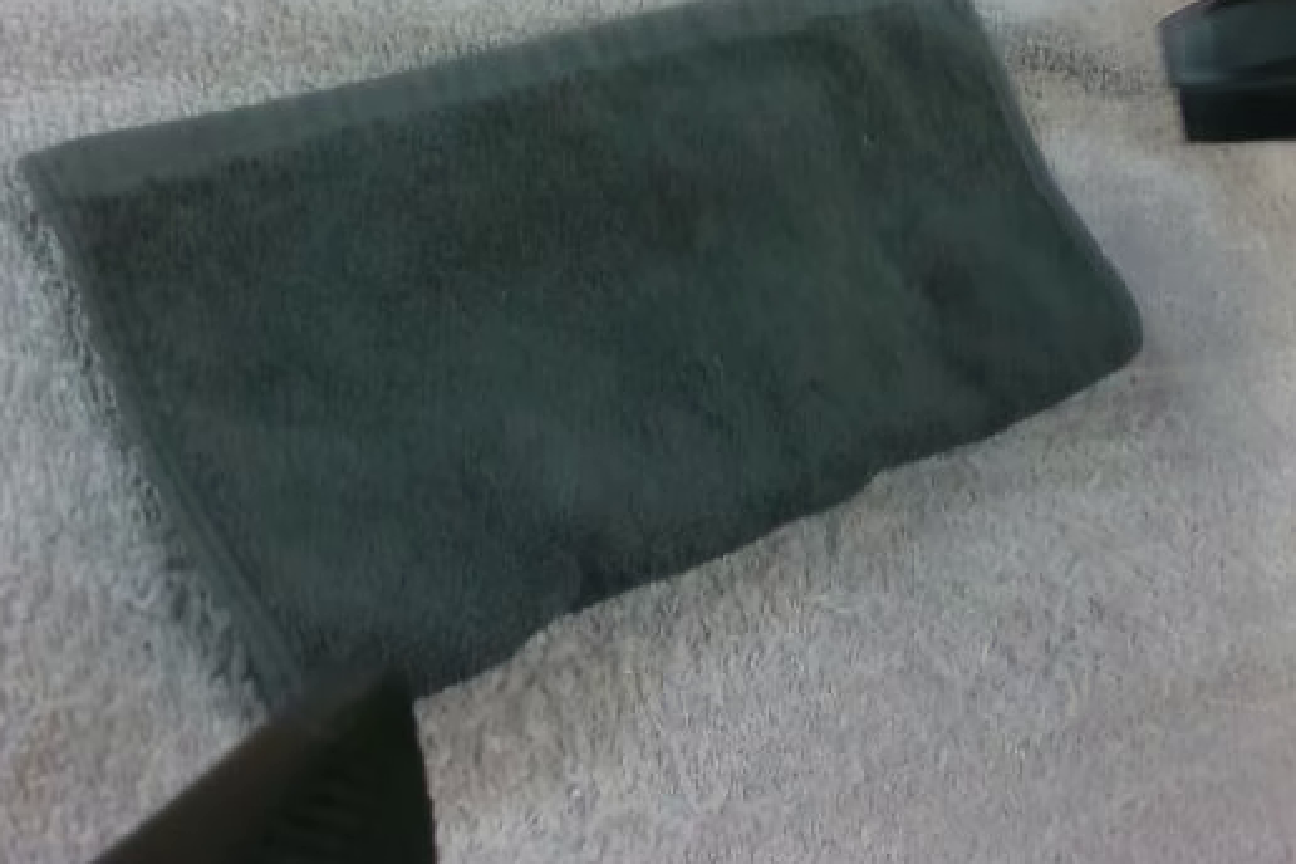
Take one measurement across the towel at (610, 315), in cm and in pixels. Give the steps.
Physical span ≈ 14.6 cm
Endpoints: (487, 50), (721, 554)
Span in the image = √((721 - 487)² + (554 - 50)²) = 556 px
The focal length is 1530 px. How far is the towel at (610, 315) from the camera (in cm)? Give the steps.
Distance from the camera = focal length × physical span / span in the image = 1530 × 14.6 / 556 = 40.2 cm
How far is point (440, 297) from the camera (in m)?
0.37
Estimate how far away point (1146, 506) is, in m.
0.49
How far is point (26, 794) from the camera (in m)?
0.29
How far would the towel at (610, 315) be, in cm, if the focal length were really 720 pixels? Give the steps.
Distance from the camera = focal length × physical span / span in the image = 720 × 14.6 / 556 = 18.9 cm
